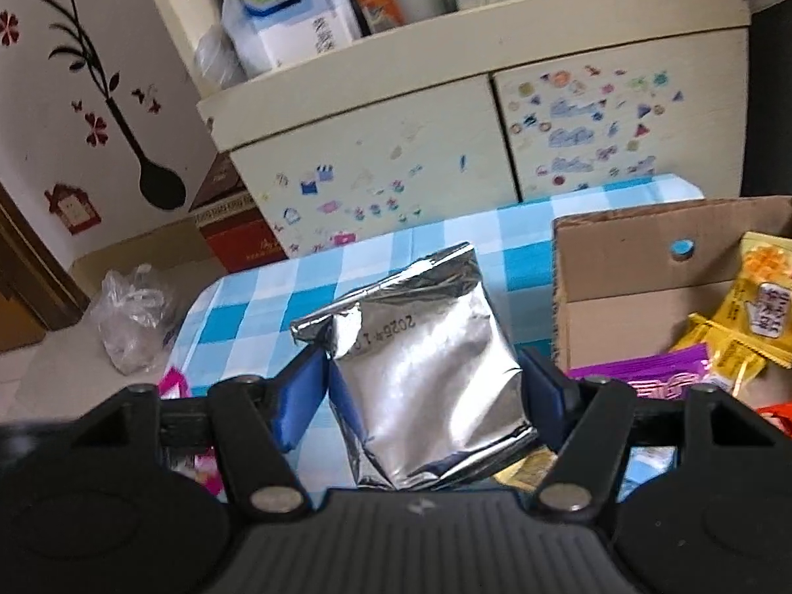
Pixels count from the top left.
Could the gripper sweep through the whole right half of the photo and hit the part of the open cardboard box @ [618, 259]?
yes
At a constant speed, which of the yellow snack packet @ [769, 305] or the silver foil packet @ [427, 377] would the camera reach later if heading straight for it?
the yellow snack packet
Listing the silver foil packet @ [427, 377] and the yellow snack packet @ [769, 305] by position from left to right, someone accidentally reversed the order. Which ended up last, the silver foil packet @ [427, 377] or the yellow snack packet @ [769, 305]?
the silver foil packet
